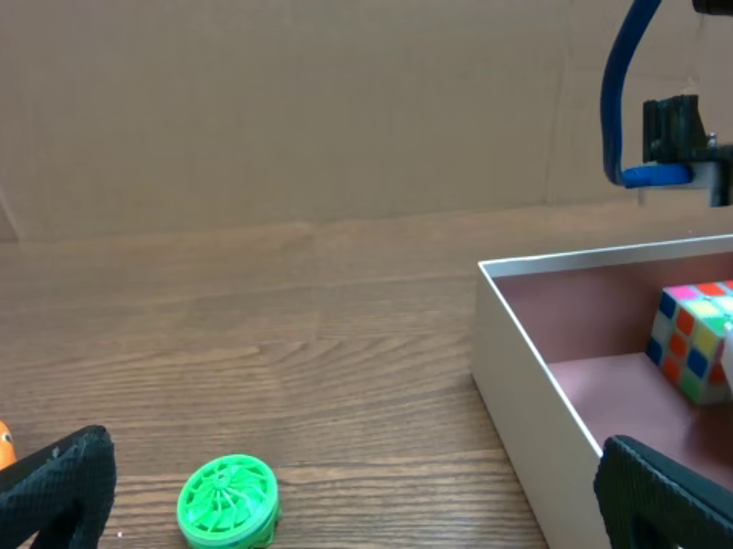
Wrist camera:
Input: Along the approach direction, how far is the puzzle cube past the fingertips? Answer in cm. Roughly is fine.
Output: 19
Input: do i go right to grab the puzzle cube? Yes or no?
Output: yes
